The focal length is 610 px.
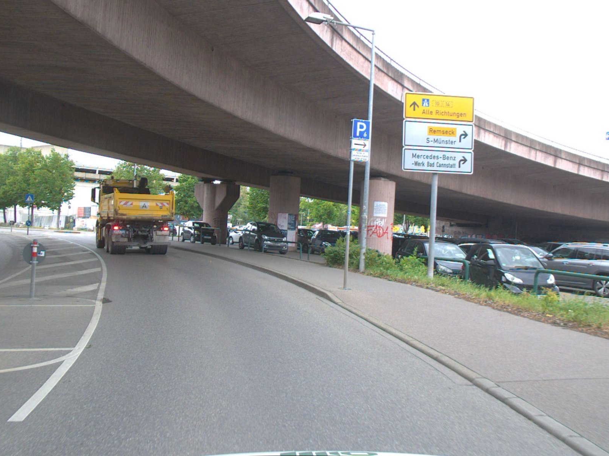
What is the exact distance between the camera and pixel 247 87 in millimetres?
24635

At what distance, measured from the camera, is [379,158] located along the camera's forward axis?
34247mm

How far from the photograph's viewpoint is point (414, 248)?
58.3 feet

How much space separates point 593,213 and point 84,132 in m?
39.4

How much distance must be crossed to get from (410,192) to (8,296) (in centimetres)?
3717

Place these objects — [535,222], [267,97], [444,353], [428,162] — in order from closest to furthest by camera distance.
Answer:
[444,353]
[428,162]
[267,97]
[535,222]

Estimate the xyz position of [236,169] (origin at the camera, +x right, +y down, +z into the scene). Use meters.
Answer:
(-5.38, -4.45, 48.53)

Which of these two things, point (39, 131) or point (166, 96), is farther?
point (39, 131)

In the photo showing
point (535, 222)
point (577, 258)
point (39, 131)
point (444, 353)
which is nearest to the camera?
point (444, 353)

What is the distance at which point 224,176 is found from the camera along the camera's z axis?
47.6 metres

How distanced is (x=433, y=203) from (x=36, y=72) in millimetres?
38943

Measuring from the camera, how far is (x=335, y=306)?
1138cm

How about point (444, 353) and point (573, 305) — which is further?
point (573, 305)

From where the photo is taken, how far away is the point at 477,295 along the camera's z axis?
12.8 metres

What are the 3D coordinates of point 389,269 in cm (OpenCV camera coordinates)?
(247, 115, 1776)

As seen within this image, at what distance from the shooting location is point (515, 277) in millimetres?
14432

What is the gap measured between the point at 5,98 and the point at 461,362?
31279mm

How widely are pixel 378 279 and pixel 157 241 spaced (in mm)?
12841

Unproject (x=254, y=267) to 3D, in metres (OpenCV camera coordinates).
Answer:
(-1.67, 1.27, 20.57)

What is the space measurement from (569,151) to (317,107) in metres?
20.6

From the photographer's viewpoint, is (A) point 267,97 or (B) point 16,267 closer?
(B) point 16,267

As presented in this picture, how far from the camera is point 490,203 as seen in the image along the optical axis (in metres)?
46.5

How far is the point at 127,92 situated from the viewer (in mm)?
22328
